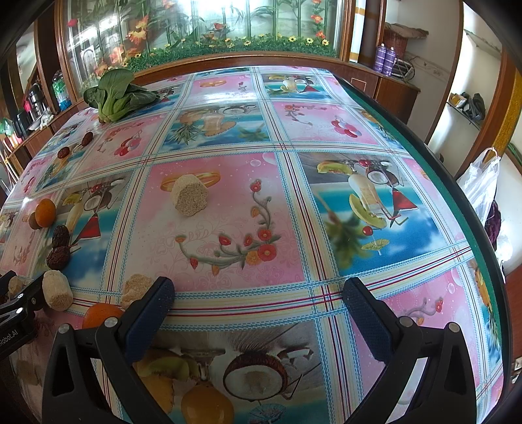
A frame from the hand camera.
The gripper's maximum opening is 7.2 centimeters. Is the beige cake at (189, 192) narrow enough to go between the fingers? Answer in JSON.
Answer:
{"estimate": true}
The orange at (98, 312) doesn't move. Which way, right or left, does the beige cake need to travel in the image to reach it? Answer in JSON.
Answer:
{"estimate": "left"}
To get the beige cake over to the orange at (98, 312), would it have to move closer to the camera or farther from the camera? Answer in JSON.
Answer:
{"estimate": "closer"}
In the image, should the beige cake move up or down to reach the orange at (98, 312)? Answer in JSON.
Answer:
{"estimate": "down"}
